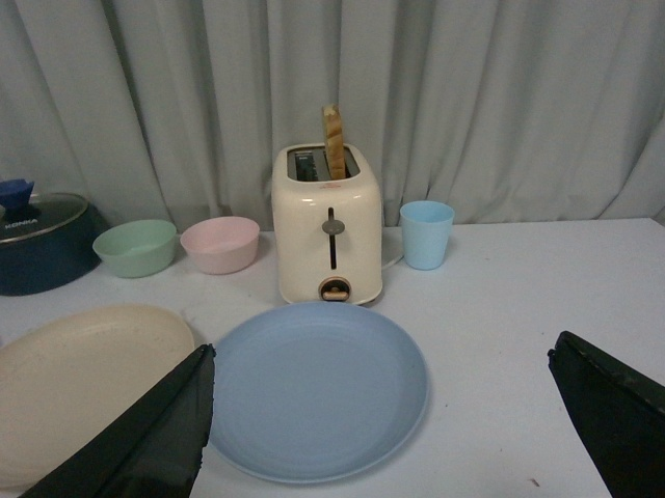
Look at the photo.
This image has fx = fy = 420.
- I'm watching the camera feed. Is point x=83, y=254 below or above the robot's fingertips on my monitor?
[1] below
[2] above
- 2
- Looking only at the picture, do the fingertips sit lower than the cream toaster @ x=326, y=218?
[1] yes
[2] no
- 1
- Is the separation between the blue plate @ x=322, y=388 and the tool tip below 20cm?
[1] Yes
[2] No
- 2
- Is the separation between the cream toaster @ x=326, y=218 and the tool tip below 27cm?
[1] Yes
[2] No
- 2
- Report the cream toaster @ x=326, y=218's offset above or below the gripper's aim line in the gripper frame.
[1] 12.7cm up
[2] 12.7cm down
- 2
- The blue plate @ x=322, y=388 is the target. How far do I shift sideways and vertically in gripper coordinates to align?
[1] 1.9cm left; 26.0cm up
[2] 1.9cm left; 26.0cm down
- 2
